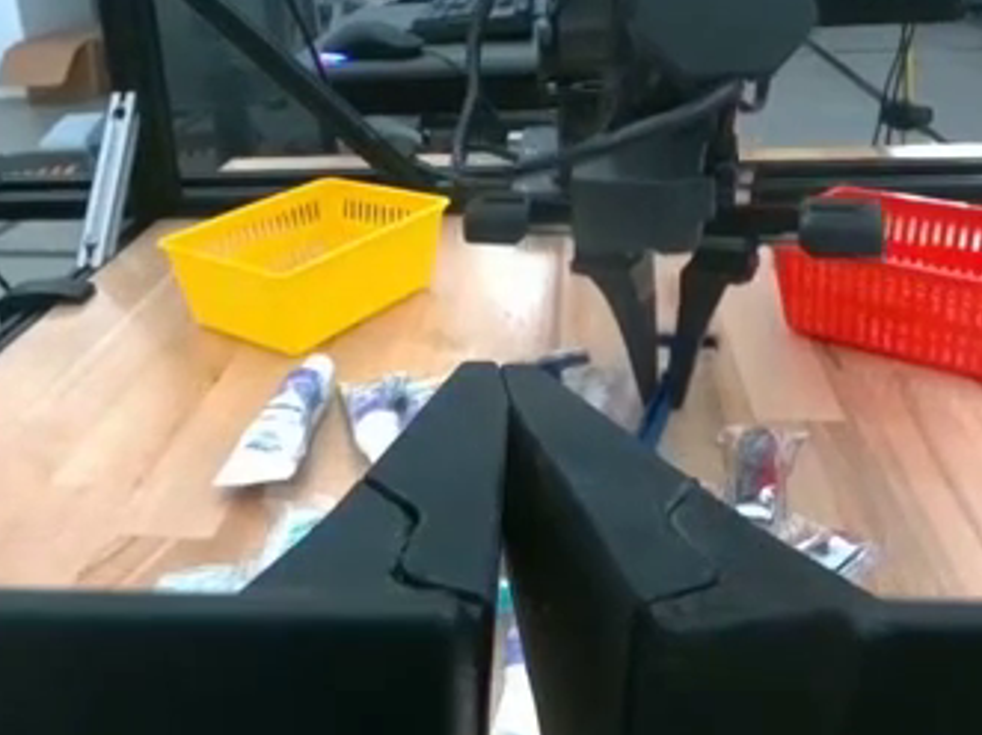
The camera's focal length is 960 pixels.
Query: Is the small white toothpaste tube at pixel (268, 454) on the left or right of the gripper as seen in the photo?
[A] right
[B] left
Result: B
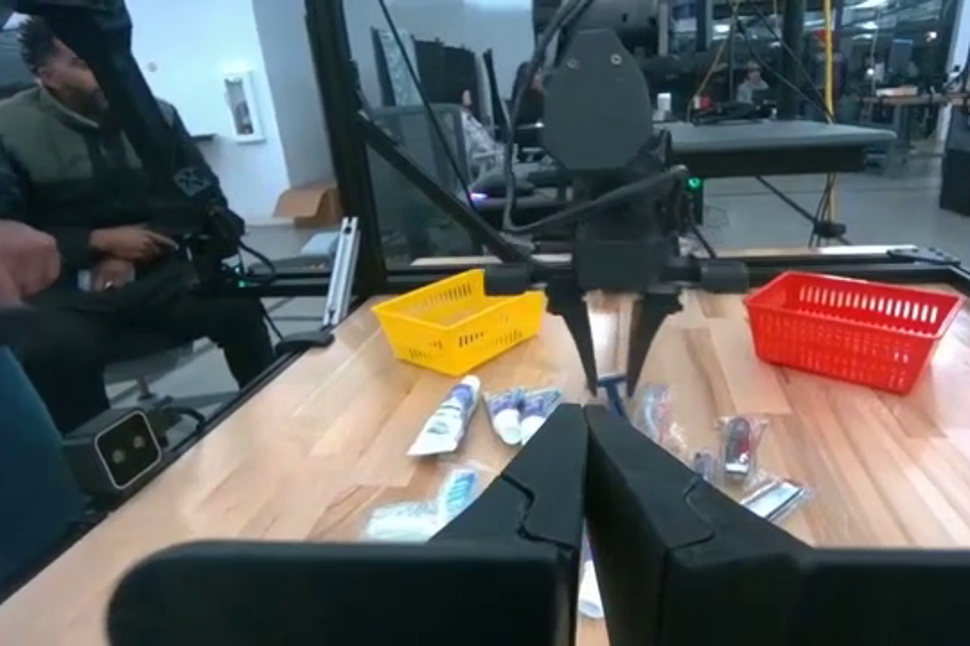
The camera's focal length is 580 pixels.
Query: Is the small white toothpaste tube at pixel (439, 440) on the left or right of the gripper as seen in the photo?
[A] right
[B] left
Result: B
